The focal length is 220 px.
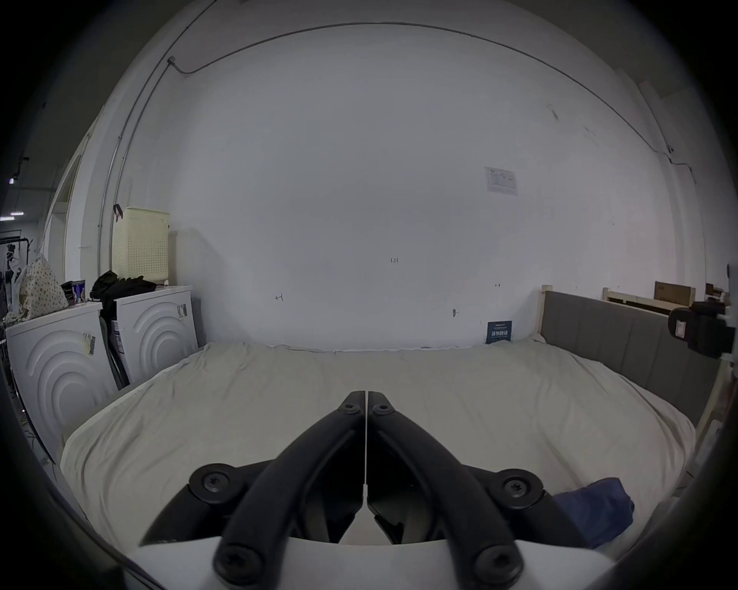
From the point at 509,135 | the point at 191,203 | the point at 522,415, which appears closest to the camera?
the point at 522,415

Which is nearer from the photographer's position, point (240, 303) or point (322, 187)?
point (322, 187)

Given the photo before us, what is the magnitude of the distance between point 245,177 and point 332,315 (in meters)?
1.012

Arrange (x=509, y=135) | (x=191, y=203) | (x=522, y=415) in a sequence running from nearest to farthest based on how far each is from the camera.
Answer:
(x=522, y=415) → (x=509, y=135) → (x=191, y=203)

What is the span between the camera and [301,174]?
107.6 cm

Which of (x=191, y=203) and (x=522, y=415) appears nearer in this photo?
(x=522, y=415)

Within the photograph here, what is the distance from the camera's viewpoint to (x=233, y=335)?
3.991ft

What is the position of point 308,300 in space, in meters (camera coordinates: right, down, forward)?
(-0.332, 0.021, 1.171)

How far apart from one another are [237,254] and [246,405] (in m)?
0.932

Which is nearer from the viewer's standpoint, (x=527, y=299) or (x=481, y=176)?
(x=481, y=176)

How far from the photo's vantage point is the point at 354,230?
3.660 ft

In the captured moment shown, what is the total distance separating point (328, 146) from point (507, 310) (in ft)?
4.664

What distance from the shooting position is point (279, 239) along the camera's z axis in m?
1.131

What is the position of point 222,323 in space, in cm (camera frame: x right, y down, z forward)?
(-95.4, 17.8, 121.1)

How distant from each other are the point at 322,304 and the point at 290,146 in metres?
0.967

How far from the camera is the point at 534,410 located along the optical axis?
482 mm

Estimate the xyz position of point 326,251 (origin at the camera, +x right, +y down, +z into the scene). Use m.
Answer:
(-0.228, -0.239, 1.134)

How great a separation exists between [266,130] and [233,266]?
0.902 meters

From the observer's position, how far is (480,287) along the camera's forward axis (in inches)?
44.78

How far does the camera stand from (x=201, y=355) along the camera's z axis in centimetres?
85.5

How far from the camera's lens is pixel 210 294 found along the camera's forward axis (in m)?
1.190

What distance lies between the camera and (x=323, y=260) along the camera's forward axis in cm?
114.1

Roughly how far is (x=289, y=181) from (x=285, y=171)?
0.077 meters
